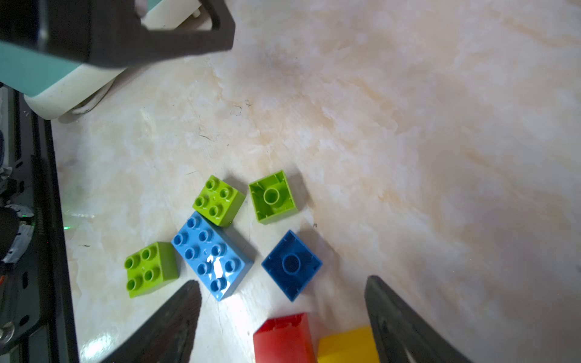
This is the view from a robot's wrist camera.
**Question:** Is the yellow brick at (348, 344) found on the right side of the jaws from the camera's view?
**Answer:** Yes

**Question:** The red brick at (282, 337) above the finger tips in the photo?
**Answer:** No

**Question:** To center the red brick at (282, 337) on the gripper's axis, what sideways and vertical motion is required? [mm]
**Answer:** 1 millimeter to the left, 50 millimeters down

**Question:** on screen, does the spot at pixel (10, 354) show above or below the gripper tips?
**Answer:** Below

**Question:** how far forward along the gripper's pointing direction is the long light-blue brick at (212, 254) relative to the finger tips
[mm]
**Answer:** 52 millimeters

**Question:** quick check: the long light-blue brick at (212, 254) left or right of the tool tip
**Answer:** Left

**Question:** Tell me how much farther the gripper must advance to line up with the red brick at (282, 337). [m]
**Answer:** 0.007 meters

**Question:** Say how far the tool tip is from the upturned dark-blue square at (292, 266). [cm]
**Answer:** 5.3 centimeters

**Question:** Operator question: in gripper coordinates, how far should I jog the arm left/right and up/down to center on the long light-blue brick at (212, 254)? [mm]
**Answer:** 55 millimeters to the left, 34 millimeters down

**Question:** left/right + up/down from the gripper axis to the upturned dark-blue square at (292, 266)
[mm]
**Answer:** 6 millimeters to the right, 33 millimeters down

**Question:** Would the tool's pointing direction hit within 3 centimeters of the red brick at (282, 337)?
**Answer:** No

